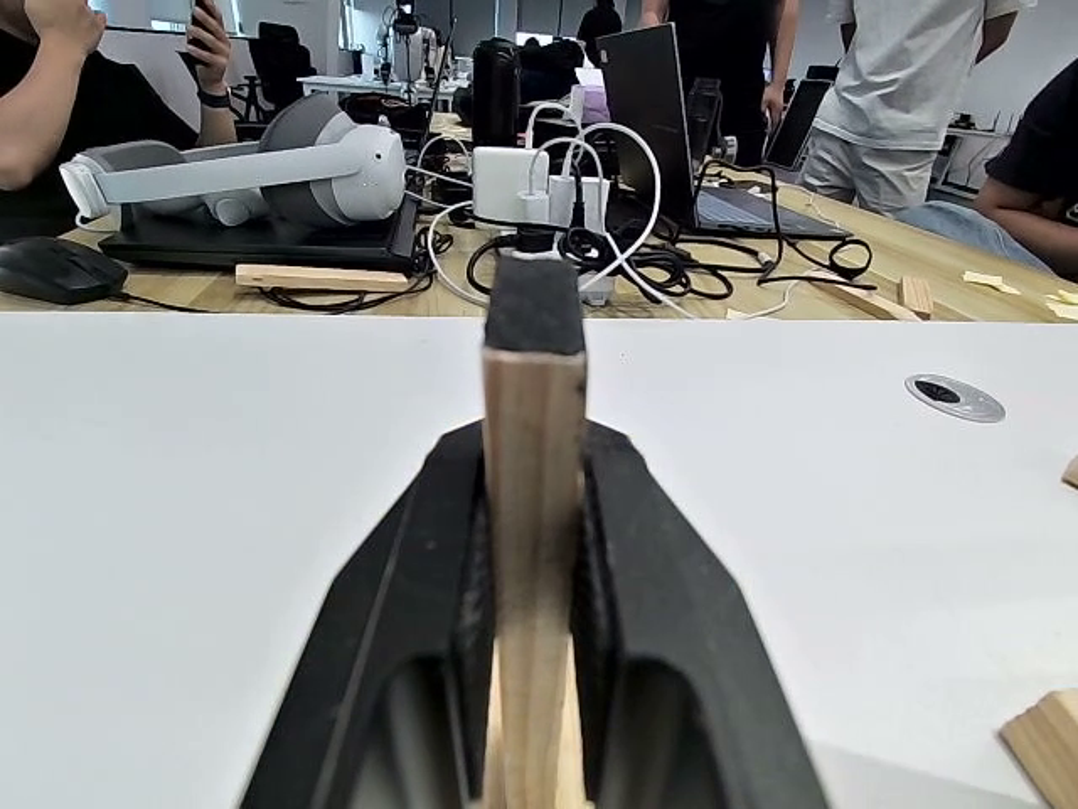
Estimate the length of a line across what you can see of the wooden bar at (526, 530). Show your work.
Actual span: about 1.2 cm
Opposite edges: (492, 530), (576, 530)
Span in the image = 576 - 492 = 84 px
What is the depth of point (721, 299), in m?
0.466
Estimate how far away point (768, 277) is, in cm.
52.5
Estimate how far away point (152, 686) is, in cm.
14.9
